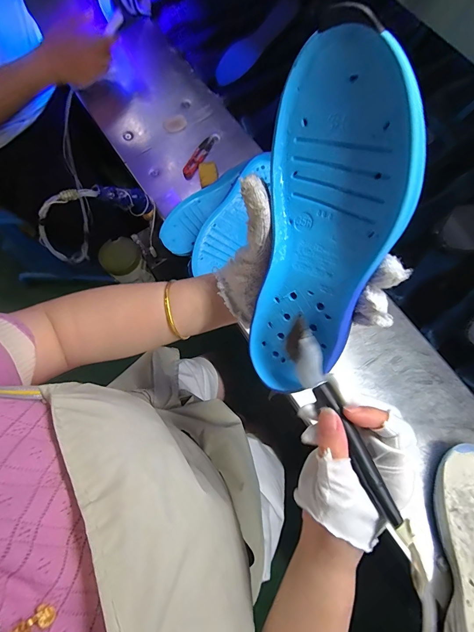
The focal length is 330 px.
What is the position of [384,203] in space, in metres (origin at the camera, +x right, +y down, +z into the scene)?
(0.091, -0.070, 0.206)

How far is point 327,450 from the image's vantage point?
0.740 feet

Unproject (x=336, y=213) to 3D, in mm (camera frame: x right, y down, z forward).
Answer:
(68, -70, 227)

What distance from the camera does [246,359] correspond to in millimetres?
900

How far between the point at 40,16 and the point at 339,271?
0.990m

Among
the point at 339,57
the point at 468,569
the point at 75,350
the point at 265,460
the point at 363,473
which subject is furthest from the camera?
the point at 265,460

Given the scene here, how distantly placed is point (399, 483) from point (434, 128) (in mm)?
795

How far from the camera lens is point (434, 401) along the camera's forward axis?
518 millimetres

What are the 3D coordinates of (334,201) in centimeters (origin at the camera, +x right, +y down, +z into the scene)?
(6.6, -7.7, 22.4)

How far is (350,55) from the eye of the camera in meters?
0.175

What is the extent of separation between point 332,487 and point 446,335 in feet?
1.636

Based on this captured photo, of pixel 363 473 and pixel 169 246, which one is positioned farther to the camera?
pixel 169 246

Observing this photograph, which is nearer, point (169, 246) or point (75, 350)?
point (75, 350)

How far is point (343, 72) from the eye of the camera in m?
0.182

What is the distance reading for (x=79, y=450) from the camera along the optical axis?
21.9 cm

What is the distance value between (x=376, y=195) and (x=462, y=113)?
2.532ft

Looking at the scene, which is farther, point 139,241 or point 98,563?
point 139,241

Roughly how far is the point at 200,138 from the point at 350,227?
0.544 metres

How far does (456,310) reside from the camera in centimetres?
60.9

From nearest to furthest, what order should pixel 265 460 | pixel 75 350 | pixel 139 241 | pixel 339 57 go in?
pixel 339 57, pixel 75 350, pixel 265 460, pixel 139 241

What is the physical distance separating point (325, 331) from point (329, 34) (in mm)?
183

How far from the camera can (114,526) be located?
7.92 inches

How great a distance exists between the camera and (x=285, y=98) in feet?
0.654
